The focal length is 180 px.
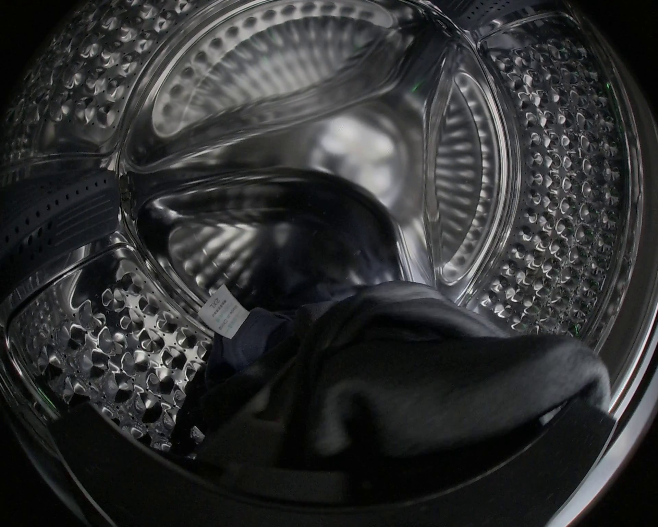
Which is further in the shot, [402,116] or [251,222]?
[251,222]

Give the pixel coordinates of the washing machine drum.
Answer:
(549, 172)

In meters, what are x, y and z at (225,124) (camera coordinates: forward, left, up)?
(0.107, 0.084, 0.111)

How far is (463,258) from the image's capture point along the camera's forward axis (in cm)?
22.3

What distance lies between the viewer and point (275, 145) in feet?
0.38

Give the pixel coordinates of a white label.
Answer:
(224, 313)

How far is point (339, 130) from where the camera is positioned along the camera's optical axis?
11.3 cm

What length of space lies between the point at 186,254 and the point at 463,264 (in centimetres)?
35.8

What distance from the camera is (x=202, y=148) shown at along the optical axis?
4.46 inches

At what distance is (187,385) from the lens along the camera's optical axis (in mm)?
119

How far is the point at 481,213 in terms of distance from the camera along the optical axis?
208mm

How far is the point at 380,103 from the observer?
4.07 inches

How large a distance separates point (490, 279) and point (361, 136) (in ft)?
0.88

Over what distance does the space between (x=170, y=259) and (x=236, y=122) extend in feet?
0.51

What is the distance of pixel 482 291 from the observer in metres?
0.22

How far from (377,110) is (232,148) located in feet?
0.38

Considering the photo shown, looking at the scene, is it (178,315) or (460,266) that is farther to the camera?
(460,266)

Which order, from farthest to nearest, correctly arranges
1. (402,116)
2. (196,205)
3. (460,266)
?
1. (460,266)
2. (196,205)
3. (402,116)

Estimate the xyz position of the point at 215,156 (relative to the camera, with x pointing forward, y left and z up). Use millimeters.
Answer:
(117, 93, 86)
